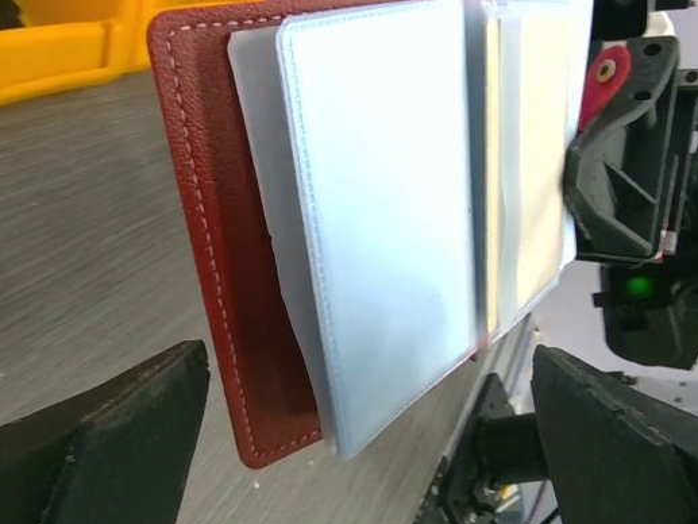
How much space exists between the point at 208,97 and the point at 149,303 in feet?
0.703

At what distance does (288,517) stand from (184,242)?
16.9cm

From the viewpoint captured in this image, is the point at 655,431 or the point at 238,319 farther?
the point at 238,319

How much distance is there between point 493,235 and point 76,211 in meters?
0.211

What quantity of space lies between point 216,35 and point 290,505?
29.5cm

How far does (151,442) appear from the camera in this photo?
11.2 cm

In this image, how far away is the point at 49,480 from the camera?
78 mm

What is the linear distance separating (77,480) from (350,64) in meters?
0.085

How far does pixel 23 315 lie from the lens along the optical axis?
0.816 ft

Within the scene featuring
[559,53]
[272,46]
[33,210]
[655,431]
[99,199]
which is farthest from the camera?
[99,199]

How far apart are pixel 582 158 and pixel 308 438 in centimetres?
12.8

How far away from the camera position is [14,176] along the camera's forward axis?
26.5 centimetres

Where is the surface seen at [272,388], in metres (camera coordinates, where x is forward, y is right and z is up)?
(0.132, -0.017, -0.029)

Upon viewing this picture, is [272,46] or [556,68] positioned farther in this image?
[556,68]

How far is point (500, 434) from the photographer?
1.728 ft

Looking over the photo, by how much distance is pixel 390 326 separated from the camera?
13.6 cm

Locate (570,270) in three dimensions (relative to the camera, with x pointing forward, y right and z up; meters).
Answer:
(0.771, 0.299, -0.012)

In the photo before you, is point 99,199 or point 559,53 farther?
point 99,199

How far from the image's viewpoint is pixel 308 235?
11.4 cm

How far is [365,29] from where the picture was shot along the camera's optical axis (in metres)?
0.115

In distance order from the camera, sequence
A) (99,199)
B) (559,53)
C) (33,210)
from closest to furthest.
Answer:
(559,53) → (33,210) → (99,199)

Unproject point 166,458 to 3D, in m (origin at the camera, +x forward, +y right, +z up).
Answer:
(0.120, -0.037, -0.040)

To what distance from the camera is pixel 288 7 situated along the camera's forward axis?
0.375ft
